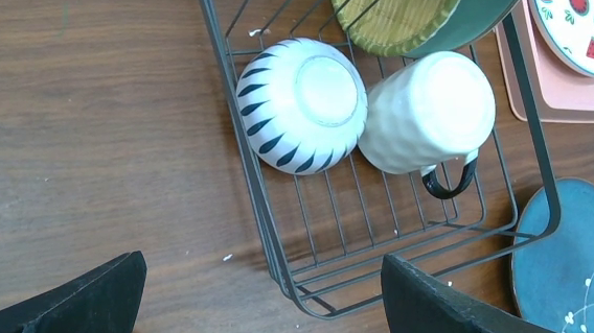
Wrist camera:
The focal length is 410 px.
<question>How far away does the plate near x=562, y=274 sit from the point where this was shot?</question>
<answer>47.7 cm</answer>
<question>For a two-finger grasp, how wide is the bowl near x=301, y=91?</question>
<answer>10.1 cm</answer>
<question>Distance between the bowl near x=301, y=91 and the plate near x=562, y=274 please</question>
<answer>40.0 cm</answer>
<question>What distance separates the bowl near x=301, y=91 from the camera?</question>
<answer>29.9 cm</answer>
